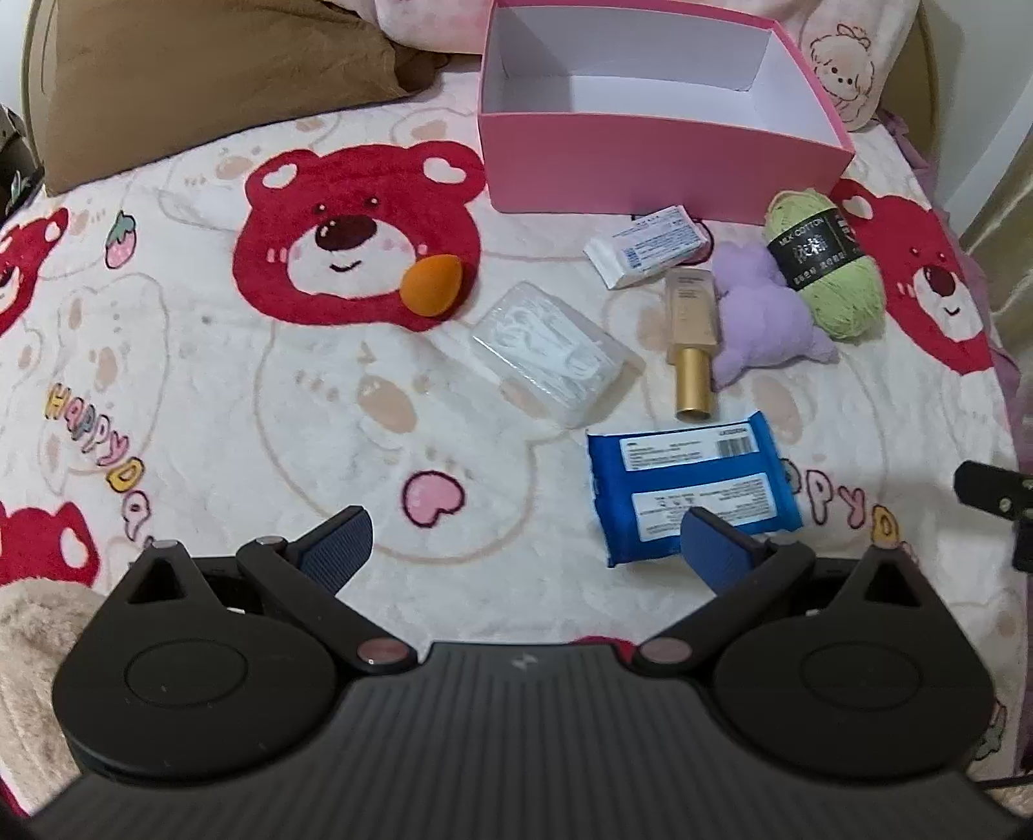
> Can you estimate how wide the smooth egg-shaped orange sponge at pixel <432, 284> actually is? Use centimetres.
4.4
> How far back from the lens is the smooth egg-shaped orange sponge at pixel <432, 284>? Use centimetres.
32.7
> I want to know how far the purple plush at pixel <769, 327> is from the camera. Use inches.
11.9
